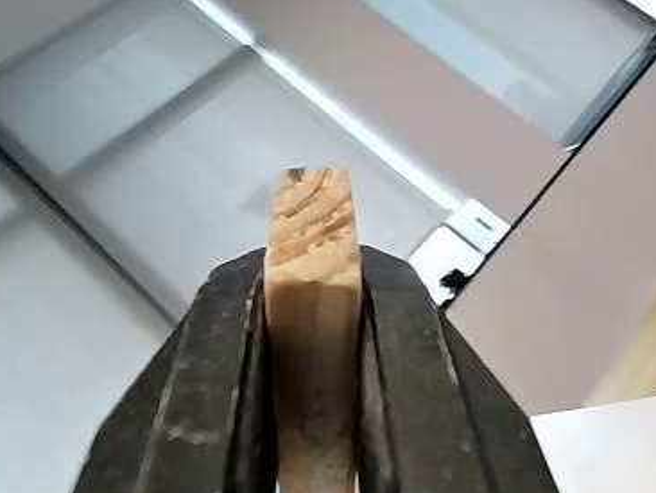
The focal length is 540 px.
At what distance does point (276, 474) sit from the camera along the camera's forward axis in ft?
0.277

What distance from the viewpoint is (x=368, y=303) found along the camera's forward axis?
75 mm

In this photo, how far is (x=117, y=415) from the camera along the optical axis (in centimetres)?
6.0

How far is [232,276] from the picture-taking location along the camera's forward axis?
0.261 ft

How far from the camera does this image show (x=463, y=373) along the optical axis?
64 millimetres

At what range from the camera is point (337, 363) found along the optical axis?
0.075 meters

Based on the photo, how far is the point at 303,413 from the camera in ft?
0.262

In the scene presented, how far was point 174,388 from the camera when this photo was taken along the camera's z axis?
61mm

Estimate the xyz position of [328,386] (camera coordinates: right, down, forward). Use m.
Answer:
(0.000, 0.020, 0.077)

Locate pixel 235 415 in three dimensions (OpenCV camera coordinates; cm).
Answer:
(-1.0, 1.8, 5.9)

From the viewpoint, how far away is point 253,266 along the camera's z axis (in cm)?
8.2
